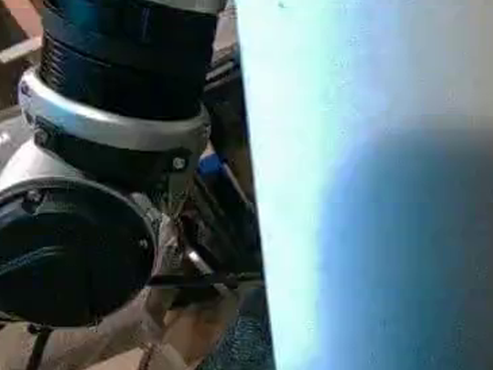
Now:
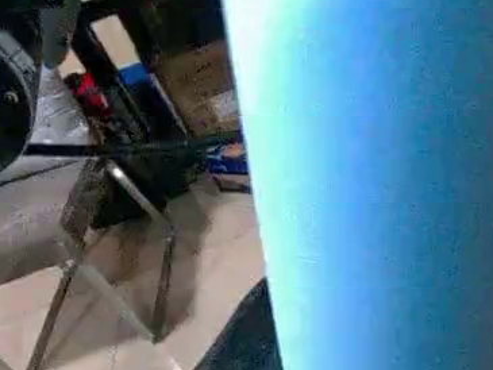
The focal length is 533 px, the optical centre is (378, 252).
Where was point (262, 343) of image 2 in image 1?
on the gripper
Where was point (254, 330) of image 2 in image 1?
on the gripper
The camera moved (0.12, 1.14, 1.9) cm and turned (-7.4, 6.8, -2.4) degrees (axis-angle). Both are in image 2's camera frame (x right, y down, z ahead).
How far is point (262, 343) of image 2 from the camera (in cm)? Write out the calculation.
Match in image 1: it moves with the camera, so can't triangulate
Depth by eye ≈ 7.0 cm
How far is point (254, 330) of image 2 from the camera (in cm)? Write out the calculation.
Match in image 1: it moves with the camera, so can't triangulate
Depth by eye ≈ 7.2 cm
